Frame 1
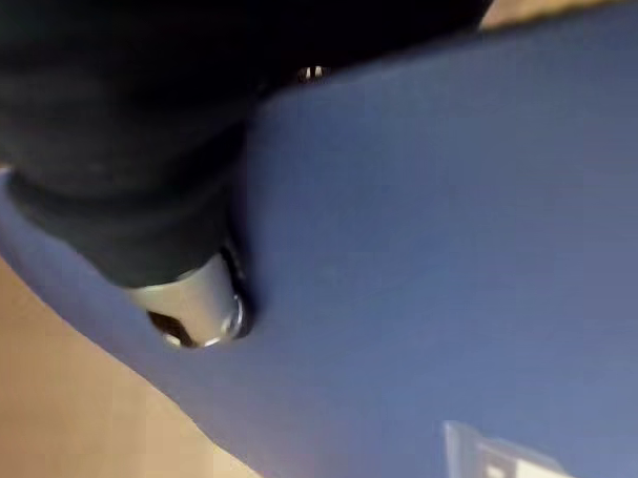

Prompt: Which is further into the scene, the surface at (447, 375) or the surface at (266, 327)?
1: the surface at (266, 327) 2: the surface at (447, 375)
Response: 1

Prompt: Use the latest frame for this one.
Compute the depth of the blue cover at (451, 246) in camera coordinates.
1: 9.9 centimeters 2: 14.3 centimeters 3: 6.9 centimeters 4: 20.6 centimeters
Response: 3

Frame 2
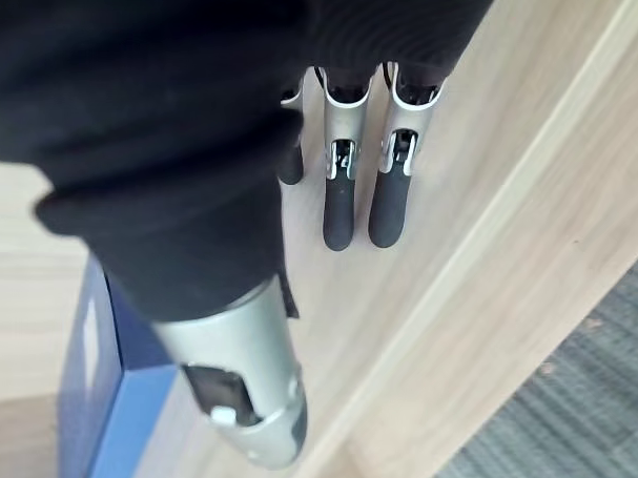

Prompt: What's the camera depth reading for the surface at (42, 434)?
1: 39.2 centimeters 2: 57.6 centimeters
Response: 1

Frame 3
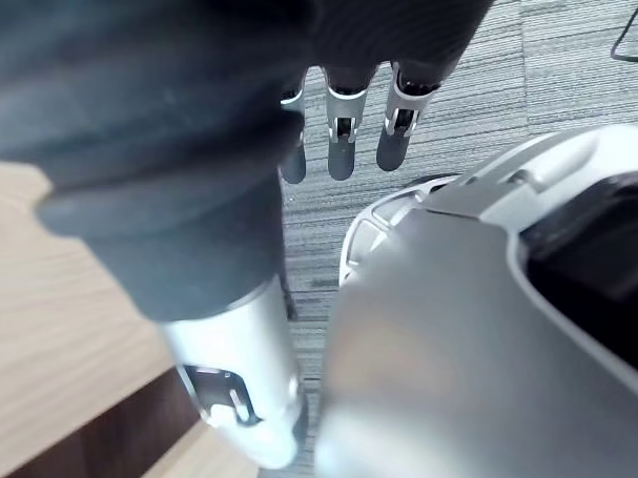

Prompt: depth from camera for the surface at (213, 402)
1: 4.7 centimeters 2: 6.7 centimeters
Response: 2

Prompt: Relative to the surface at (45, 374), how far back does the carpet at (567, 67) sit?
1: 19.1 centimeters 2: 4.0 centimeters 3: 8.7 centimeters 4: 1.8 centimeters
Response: 1

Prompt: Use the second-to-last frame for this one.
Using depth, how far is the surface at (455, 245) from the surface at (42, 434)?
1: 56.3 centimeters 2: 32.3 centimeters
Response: 1

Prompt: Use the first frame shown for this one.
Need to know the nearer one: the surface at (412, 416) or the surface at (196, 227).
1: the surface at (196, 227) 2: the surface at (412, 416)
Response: 1

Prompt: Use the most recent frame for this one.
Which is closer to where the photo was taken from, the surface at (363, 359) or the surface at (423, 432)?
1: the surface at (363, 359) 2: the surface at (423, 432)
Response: 2

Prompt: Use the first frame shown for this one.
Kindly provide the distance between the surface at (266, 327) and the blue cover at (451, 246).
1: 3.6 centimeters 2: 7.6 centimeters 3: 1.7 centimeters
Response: 2

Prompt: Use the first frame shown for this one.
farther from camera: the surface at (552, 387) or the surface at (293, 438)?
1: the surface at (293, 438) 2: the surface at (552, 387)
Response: 1

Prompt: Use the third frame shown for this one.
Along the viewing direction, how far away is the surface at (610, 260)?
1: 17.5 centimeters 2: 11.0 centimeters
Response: 2

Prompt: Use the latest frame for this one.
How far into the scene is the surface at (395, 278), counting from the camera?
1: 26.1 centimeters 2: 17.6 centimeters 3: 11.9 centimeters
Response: 3

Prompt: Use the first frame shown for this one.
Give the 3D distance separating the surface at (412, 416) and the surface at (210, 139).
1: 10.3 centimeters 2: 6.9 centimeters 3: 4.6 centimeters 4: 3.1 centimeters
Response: 1

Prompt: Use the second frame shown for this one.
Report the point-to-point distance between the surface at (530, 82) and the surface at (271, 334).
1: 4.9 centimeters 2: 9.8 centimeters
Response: 2

